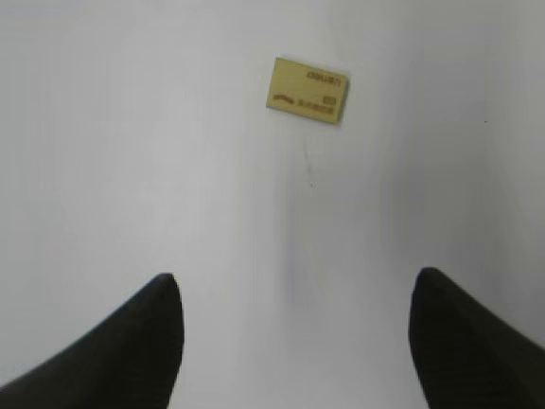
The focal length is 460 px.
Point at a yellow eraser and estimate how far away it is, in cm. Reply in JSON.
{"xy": [304, 90], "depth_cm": 19.1}
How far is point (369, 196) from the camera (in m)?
0.212
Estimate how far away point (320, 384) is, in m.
0.229
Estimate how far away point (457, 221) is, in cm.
21.5
